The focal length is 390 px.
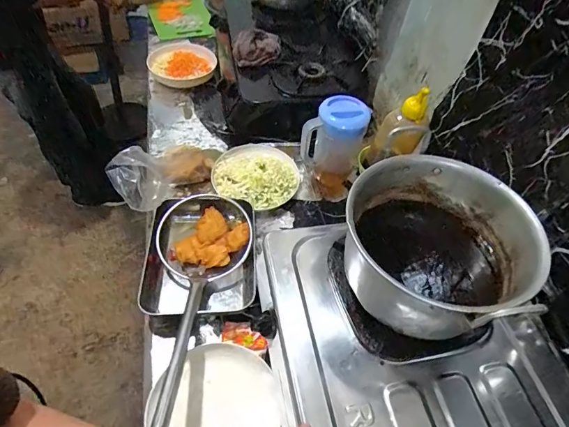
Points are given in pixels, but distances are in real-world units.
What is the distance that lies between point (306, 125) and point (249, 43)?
368 millimetres

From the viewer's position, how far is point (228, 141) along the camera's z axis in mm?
1029

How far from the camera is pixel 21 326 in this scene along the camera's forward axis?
1.55 metres

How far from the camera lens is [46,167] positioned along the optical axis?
6.825 ft

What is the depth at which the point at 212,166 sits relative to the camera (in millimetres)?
892

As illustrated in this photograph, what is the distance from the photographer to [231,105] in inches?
41.93

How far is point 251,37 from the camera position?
3.305 ft

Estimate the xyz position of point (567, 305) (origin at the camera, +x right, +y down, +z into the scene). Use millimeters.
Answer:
(408, 132, 563)

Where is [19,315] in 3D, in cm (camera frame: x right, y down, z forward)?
(-106.7, 40.8, 156.9)

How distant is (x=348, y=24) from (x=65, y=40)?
181.5cm

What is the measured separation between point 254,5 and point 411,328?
114.6 centimetres

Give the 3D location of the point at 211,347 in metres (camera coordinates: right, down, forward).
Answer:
(-0.119, 0.218, 0.636)

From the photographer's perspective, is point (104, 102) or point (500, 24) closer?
point (500, 24)

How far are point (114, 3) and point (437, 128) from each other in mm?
1497

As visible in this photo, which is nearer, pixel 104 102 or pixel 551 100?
pixel 551 100

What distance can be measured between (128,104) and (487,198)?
7.926 feet

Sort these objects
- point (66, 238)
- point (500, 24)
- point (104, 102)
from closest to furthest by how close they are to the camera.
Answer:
point (500, 24) < point (66, 238) < point (104, 102)

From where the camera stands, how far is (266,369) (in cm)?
63.1

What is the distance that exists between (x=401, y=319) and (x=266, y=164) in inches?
20.81

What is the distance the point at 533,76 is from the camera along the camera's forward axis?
1.914ft

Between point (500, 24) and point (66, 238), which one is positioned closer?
point (500, 24)

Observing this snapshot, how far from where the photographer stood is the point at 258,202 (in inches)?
33.39

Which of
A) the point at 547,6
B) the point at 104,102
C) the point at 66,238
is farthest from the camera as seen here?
the point at 104,102
